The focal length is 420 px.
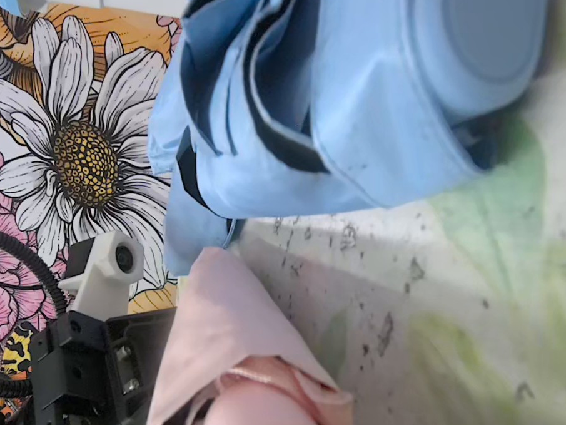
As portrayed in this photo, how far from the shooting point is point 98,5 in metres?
0.374

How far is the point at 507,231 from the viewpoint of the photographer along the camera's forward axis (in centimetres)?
8.4

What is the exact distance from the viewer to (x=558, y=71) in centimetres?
7.7

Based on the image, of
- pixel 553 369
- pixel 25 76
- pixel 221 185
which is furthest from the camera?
pixel 25 76

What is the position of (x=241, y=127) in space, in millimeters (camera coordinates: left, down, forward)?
(11, -19, 106)

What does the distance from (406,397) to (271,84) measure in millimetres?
81

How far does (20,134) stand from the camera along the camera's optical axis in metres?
0.522

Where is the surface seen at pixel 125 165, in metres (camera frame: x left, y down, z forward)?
(0.215, -0.057, 0.571)

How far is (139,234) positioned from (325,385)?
0.523m

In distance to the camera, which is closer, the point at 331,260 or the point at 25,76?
the point at 331,260

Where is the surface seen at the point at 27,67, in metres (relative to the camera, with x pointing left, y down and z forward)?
(0.315, -0.164, 0.523)

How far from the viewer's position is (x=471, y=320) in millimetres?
90

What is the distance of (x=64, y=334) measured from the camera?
23.0cm

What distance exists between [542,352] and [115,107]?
581 mm

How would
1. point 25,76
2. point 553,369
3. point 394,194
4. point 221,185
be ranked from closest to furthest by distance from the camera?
1. point 553,369
2. point 394,194
3. point 221,185
4. point 25,76

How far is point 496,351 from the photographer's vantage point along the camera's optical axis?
8.3 centimetres

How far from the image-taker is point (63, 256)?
54.3cm

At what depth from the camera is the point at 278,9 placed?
10.0 centimetres

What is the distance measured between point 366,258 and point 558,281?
0.206 feet

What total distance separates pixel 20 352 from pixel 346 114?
597mm

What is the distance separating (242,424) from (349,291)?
0.068 m

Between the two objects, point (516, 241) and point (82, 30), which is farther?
point (82, 30)

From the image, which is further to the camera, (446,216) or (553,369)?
(446,216)
